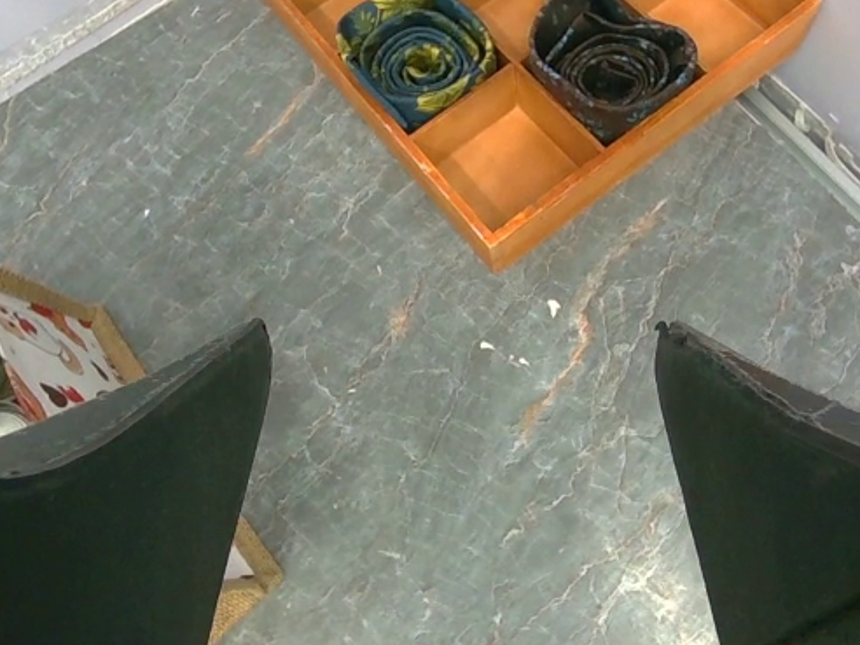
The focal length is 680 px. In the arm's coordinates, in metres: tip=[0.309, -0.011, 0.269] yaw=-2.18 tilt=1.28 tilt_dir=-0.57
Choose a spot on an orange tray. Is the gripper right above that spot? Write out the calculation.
Orange tray: at (506, 161)
Where the gripper would land: (526, 471)
Gap right in the image ~ -0.006 m
Gap up in the image ~ 0.196 m
Image right, in the arm's axes = (cos(yaw), sin(yaw)) = (cos(-2.18), sin(-2.18)) = (-0.572, -0.820)
Image up, in the arm's axes = (-sin(yaw), cos(yaw)) = (0.820, -0.572)
Move = gap right * image right + gap up * image up = -0.006 * (-0.572, -0.820) + 0.196 * (0.820, -0.572) = (0.164, -0.107) m
Target = tip + move = (0.309, -0.011) + (0.164, -0.107) = (0.473, -0.118) m
Length of the move = sqrt(0.164**2 + (-0.107)**2) = 0.196 m
Lined up (within 0.02 m)? 0.196 >= 0.02, so no
